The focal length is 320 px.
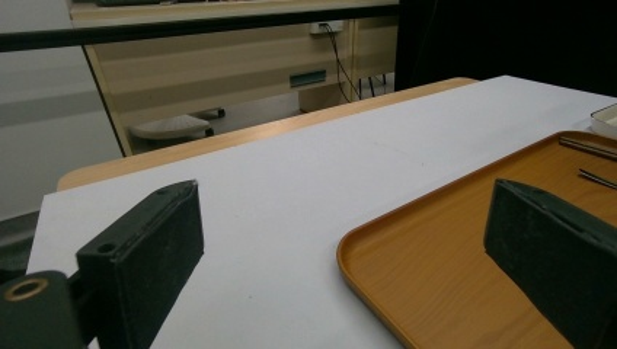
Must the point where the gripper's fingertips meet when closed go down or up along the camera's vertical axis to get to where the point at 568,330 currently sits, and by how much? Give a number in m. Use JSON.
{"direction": "down", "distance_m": 0.025}

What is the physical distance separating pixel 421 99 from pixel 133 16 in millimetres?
1054

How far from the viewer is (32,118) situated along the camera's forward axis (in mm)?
1053

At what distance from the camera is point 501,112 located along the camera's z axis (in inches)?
18.82

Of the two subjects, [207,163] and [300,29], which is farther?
[300,29]

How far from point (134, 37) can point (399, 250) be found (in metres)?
0.954

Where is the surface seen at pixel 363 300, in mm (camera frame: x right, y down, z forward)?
(34, 79, 198)

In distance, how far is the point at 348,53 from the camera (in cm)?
159.3

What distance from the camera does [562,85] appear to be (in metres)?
0.958

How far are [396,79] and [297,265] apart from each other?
146.4cm

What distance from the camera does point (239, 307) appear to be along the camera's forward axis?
0.202 m

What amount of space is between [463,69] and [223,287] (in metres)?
1.321

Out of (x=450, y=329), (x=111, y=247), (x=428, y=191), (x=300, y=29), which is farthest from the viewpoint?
(x=300, y=29)

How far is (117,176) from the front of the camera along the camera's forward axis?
38.1 cm

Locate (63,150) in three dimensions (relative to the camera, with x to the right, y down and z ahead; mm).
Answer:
(-891, -87, 1135)

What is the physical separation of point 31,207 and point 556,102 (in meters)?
1.588

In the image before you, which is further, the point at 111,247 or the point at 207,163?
the point at 207,163

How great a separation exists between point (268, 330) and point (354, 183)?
17.2 cm

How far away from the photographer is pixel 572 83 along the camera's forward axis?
0.936 m

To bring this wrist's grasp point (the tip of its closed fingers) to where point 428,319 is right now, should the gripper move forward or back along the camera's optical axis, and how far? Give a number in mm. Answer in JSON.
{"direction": "forward", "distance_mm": 74}

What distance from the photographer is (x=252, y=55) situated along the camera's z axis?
1381mm

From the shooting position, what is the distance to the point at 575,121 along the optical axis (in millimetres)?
440

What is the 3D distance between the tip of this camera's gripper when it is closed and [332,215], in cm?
16.7

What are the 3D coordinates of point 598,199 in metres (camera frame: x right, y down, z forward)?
(0.259, 0.023, 0.280)

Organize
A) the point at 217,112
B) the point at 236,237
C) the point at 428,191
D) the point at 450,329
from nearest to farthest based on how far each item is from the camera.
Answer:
the point at 450,329 < the point at 236,237 < the point at 428,191 < the point at 217,112

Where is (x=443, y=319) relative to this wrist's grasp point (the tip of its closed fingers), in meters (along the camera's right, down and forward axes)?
(0.070, 0.079, 0.074)

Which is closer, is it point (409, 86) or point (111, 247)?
point (111, 247)
